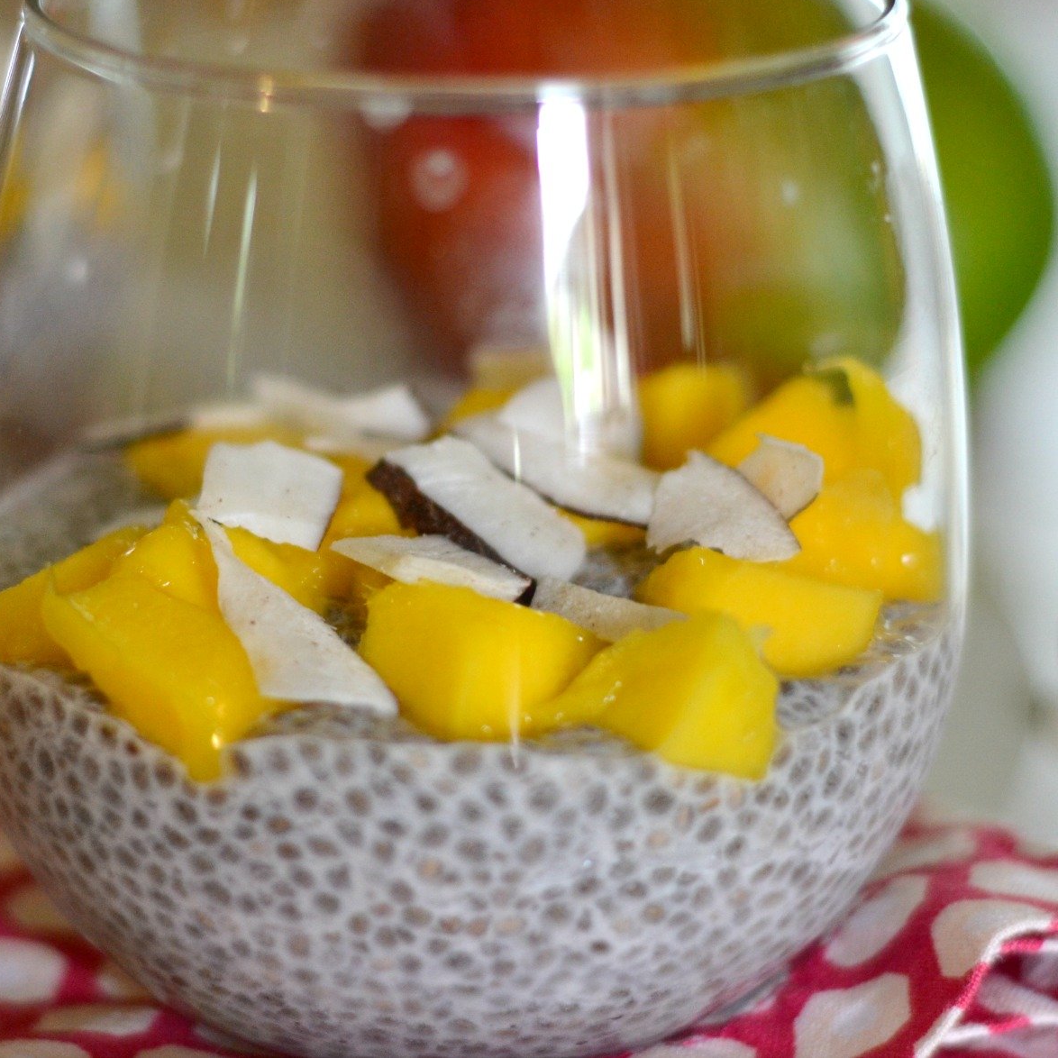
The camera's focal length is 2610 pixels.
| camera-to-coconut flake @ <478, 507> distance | 19.9 cm |
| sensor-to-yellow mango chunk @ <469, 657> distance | 18.0 cm |
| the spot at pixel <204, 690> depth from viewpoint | 18.1 cm |
